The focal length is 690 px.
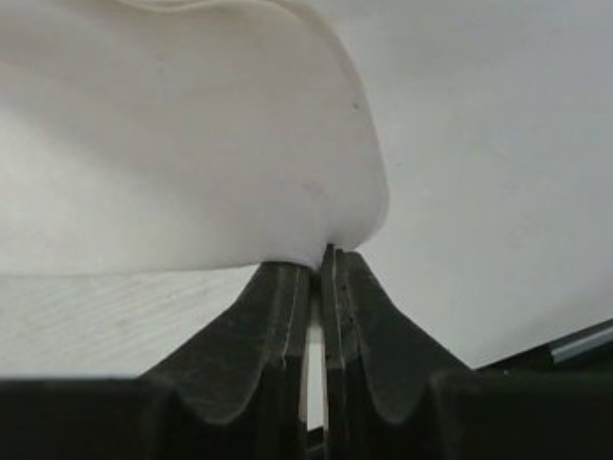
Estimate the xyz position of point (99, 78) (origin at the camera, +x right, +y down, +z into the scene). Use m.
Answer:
(-0.065, -0.048, 0.214)

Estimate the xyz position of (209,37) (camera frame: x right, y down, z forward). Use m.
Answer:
(-0.030, -0.060, 0.210)

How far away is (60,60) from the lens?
0.21 m

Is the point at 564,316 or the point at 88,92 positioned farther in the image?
the point at 564,316

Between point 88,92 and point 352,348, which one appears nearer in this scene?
point 352,348

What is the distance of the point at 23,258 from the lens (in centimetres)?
26.2

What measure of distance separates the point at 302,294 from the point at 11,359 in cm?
22.3

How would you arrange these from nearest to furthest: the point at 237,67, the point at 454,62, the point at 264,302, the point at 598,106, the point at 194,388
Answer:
the point at 194,388
the point at 264,302
the point at 237,67
the point at 454,62
the point at 598,106

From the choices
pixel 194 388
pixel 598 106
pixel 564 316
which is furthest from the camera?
pixel 564 316

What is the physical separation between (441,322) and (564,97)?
0.12 meters

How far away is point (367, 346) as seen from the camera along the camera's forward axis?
0.292 feet

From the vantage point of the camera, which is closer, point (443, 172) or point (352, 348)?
point (352, 348)

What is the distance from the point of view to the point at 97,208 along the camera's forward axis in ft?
0.79

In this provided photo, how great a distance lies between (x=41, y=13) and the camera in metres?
0.20

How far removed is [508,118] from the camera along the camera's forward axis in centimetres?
25.8

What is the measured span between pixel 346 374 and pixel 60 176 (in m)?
0.18

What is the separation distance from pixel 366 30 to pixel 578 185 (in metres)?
0.12

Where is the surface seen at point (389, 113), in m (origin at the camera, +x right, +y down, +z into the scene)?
(0.030, -0.043, 0.249)

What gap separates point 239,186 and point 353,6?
7.0 cm

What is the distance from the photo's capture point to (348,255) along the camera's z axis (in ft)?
0.44

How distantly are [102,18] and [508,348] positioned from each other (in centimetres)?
24.8

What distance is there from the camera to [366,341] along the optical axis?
0.09 m

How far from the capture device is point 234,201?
0.768 ft
